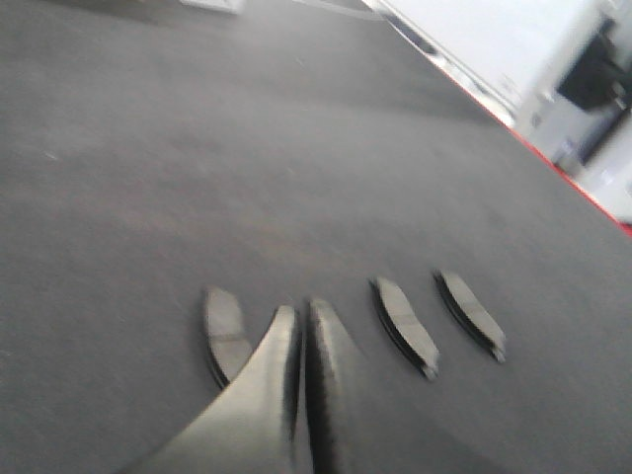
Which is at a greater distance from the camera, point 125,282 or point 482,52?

Point 482,52

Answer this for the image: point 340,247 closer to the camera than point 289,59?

Yep

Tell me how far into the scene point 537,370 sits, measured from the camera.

19.9 inches

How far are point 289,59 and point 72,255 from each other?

26.7 inches

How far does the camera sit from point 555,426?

17.9 inches

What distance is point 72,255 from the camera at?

16.6 inches

